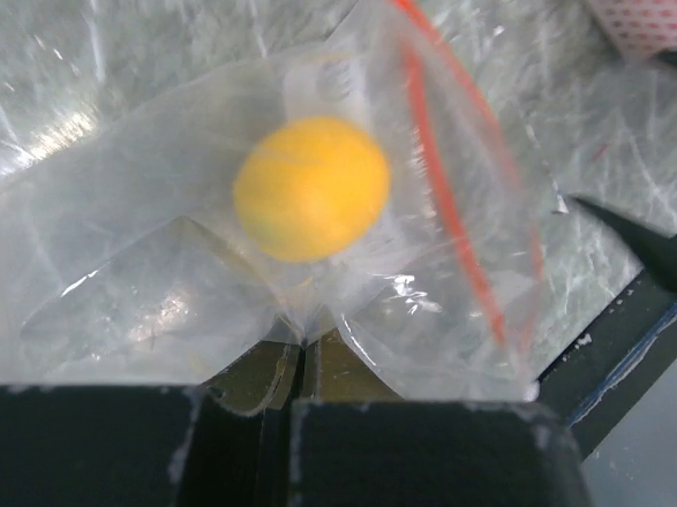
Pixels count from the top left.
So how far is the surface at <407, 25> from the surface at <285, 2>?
roughly 0.073 m
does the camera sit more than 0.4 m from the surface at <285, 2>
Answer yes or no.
No.
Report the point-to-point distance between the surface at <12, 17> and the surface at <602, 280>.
About 0.430 m apart.
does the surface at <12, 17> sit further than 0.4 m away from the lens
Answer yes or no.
No.
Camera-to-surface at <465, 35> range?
Approximately 0.275 m.
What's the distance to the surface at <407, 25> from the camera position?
Roughly 0.258 m from the viewpoint.
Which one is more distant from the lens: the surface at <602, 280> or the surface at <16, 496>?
The more distant is the surface at <602, 280>.
